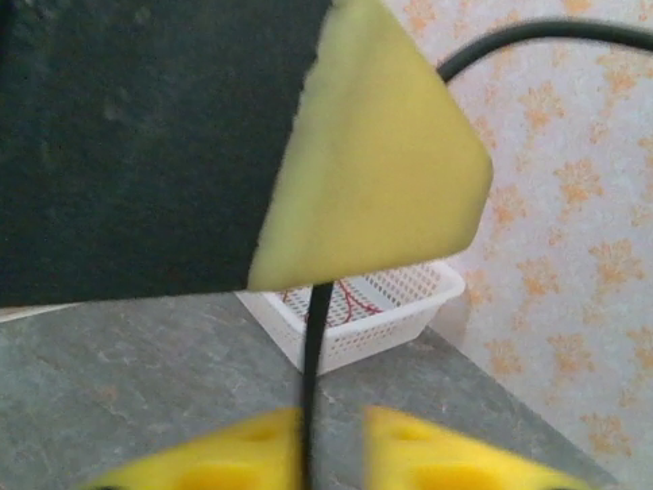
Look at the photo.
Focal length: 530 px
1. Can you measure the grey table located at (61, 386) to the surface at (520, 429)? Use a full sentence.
The distance of the grey table located at (61, 386) from the surface at (520, 429) is about 52.3 centimetres.
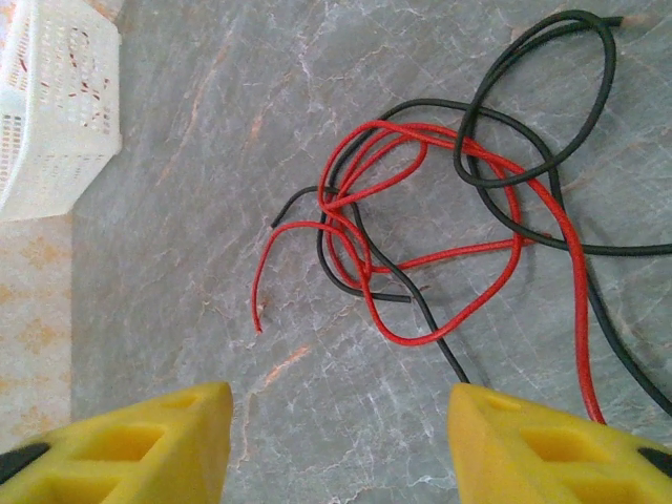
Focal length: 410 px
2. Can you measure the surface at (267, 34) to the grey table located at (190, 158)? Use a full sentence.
The distance of the surface at (267, 34) from the grey table located at (190, 158) is about 13.8 centimetres.
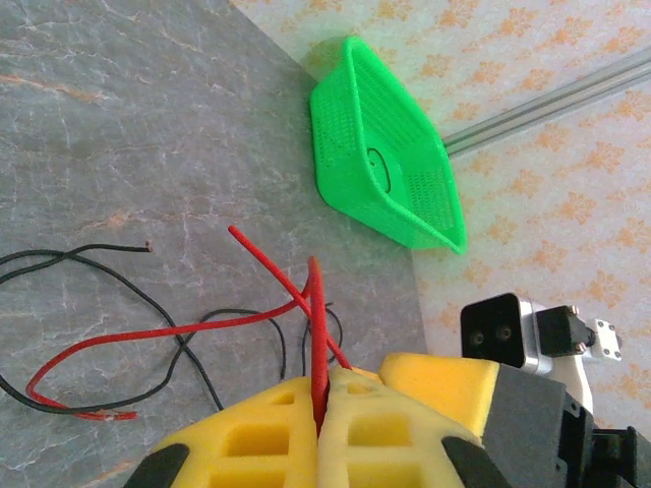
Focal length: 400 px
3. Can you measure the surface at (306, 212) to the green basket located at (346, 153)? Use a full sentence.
The distance of the surface at (306, 212) from the green basket located at (346, 153) is about 8.9 centimetres.
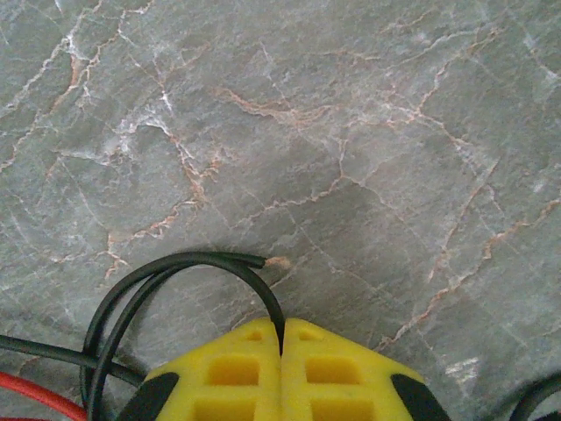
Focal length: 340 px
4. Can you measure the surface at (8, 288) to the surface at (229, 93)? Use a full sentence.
The distance of the surface at (8, 288) from the surface at (229, 93) is about 8.7 centimetres.
